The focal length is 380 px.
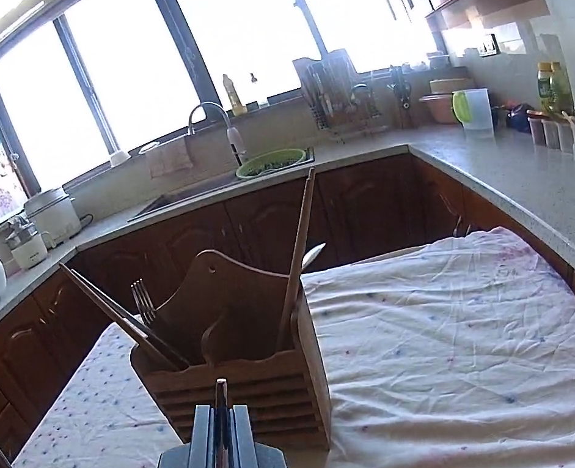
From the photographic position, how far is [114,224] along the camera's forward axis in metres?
1.590

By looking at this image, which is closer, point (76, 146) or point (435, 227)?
point (435, 227)

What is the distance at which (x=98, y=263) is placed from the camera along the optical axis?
1490 mm

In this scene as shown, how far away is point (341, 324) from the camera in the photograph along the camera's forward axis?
47.7 centimetres

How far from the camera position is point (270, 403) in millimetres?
281

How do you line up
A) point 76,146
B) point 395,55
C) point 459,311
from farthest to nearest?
point 76,146
point 395,55
point 459,311

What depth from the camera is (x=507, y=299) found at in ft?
1.385

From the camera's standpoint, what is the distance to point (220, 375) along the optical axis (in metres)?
0.273

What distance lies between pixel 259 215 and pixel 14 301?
949 millimetres

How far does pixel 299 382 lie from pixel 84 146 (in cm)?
227.0

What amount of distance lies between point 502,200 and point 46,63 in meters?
2.451

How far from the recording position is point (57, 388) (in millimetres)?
1110

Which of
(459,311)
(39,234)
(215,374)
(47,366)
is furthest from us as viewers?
(39,234)

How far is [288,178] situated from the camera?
1342 mm

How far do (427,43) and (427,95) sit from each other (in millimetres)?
406

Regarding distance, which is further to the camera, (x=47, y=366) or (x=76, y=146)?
(x=76, y=146)

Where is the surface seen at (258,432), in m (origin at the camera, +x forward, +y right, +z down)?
(0.295, -0.021, 0.171)

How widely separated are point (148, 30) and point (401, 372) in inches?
84.91

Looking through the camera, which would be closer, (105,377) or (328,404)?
(328,404)

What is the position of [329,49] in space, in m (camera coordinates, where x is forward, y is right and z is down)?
(1.837, 0.259, -0.991)

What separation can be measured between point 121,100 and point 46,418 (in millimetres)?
1978

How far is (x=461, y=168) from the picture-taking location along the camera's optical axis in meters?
0.815

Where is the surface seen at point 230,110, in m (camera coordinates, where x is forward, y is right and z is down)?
(1.851, -0.267, -0.641)
